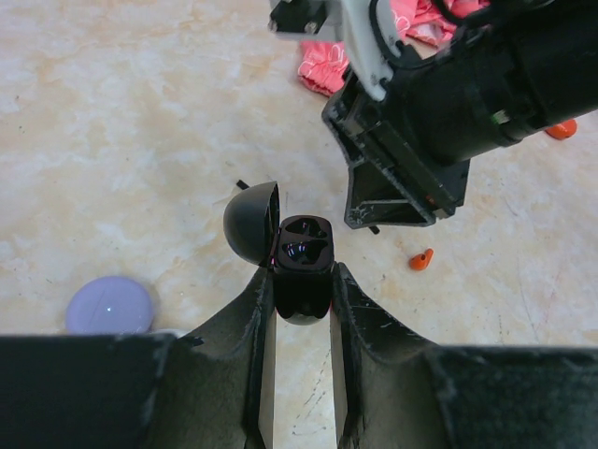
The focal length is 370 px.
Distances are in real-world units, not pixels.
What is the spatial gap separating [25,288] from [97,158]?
0.366 feet

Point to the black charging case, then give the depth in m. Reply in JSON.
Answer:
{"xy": [304, 248], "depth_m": 0.131}

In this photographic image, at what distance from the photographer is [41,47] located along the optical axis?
0.328 m

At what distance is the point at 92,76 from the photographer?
328 mm

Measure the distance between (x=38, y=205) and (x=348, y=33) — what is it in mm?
241

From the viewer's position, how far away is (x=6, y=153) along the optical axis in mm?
270

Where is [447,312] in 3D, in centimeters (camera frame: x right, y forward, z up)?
(12.3, 31.3, -7.6)

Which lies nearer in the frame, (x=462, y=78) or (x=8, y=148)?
(x=462, y=78)

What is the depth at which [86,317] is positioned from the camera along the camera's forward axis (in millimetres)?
215

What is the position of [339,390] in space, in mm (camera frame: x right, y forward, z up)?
(10, 106, -48)

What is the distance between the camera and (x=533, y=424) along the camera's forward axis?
3.0cm

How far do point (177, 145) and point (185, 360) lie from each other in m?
0.305

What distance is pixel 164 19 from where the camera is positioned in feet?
1.292

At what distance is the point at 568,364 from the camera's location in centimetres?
3.3

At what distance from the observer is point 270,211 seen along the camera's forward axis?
0.417 ft

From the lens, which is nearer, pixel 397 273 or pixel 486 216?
pixel 397 273

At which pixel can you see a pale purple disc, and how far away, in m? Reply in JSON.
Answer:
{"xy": [109, 305], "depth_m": 0.221}

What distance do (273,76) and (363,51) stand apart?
24.5cm
